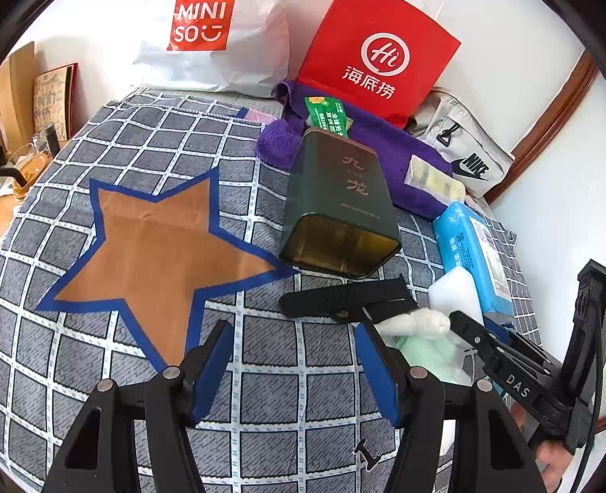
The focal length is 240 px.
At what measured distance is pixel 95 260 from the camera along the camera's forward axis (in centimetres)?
12.6

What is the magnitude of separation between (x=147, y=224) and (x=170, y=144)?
110 mm

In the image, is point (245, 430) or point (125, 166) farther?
point (125, 166)

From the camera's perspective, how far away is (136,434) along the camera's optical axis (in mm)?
83

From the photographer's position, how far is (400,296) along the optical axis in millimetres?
213

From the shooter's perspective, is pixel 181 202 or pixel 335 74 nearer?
pixel 181 202

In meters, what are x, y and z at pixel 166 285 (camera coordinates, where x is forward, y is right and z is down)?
(0.142, -0.091, 0.025)

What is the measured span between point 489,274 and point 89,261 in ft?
1.237

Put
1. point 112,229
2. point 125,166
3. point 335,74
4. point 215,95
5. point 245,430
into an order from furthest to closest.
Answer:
1. point 335,74
2. point 215,95
3. point 125,166
4. point 112,229
5. point 245,430

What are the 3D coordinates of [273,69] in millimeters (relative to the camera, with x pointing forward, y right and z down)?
(299, -42, -276)

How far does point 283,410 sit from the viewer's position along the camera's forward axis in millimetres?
127

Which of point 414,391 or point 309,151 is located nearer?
point 414,391

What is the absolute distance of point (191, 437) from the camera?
9.7 centimetres

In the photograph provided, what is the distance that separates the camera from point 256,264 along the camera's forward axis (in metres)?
0.179

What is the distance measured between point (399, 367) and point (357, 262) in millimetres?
118

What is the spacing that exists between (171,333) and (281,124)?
0.221 meters

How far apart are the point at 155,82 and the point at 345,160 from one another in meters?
0.328

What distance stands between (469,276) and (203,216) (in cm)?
26.1

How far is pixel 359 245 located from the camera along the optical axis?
0.170 metres

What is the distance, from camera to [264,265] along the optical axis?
181 millimetres

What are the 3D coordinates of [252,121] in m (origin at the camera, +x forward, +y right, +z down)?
(0.285, -0.065, -0.166)

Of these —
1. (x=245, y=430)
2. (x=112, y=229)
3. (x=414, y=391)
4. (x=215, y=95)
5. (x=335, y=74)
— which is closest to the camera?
(x=414, y=391)

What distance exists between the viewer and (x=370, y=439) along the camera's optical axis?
0.435 feet
